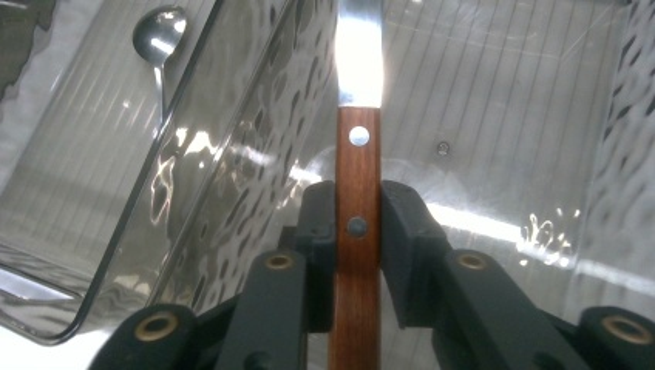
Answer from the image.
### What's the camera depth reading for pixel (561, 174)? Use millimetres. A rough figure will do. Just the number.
173

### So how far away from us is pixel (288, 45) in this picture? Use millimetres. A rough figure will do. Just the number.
136

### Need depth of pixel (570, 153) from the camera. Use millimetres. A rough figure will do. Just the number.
175

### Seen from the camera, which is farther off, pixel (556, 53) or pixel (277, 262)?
pixel (556, 53)

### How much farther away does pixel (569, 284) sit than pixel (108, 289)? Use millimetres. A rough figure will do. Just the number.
45

